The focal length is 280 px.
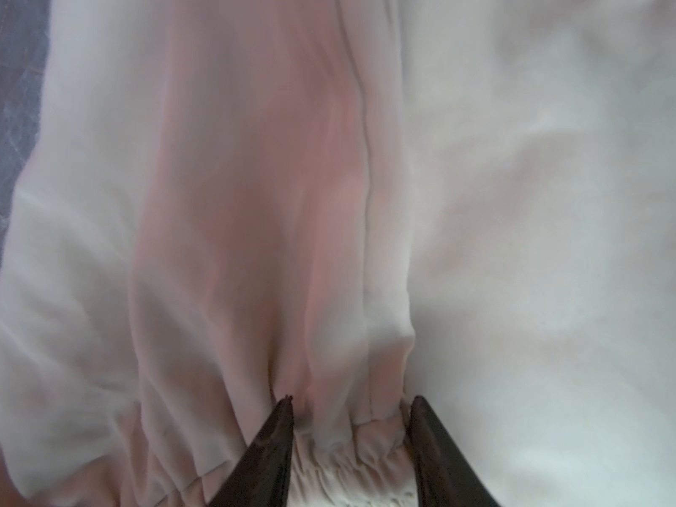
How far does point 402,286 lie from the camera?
3.71 inches

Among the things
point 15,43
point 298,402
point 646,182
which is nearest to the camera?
point 646,182

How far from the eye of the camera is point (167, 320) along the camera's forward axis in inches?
4.71

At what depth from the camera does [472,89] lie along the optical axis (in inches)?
3.20

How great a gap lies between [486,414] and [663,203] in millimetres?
75

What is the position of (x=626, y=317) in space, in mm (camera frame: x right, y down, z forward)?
(80, 17, 75)

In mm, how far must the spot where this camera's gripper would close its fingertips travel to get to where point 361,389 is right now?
9

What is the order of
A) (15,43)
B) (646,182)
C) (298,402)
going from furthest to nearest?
(15,43)
(298,402)
(646,182)

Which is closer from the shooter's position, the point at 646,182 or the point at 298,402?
the point at 646,182

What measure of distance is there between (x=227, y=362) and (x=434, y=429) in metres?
0.077

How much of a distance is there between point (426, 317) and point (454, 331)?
10 millimetres

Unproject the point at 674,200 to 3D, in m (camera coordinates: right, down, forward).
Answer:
(0.087, -0.013, 0.069)

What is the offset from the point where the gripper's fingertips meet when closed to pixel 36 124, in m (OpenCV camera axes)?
(-0.187, -0.124, 0.087)

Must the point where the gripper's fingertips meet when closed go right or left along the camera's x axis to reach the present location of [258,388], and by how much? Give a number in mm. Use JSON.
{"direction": "left", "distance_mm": 34}

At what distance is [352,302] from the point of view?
0.093 metres

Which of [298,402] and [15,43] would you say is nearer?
[298,402]

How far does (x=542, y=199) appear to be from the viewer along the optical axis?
78mm

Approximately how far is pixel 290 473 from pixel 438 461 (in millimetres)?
52

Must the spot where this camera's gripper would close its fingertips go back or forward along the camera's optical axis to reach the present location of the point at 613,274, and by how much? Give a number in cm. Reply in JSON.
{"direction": "back", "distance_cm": 2.0}

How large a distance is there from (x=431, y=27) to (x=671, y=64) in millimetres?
61

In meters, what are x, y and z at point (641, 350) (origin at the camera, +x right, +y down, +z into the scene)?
(0.084, 0.025, 0.074)

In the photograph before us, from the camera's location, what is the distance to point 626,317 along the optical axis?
75 millimetres

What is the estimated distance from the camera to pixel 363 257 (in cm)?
9.2

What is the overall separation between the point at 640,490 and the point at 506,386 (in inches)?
1.63

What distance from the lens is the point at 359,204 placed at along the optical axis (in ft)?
0.292

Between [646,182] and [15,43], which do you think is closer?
[646,182]

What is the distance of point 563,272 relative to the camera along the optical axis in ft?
0.258
